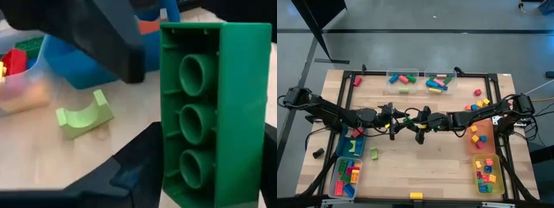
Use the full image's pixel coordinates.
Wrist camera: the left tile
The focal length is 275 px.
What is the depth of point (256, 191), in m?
0.088
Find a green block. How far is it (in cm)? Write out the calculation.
Position in the image: (215, 123)
Edge pixels: (162, 130), (264, 130)
Size in the image = 264 - 162 = 102 px
Real size ≈ 3.3 cm
Distance from the camera = focal length × real size / size in the image = 275 × 3.3 / 102 = 8.9 cm
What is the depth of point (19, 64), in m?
0.381
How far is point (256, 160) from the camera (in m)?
0.085
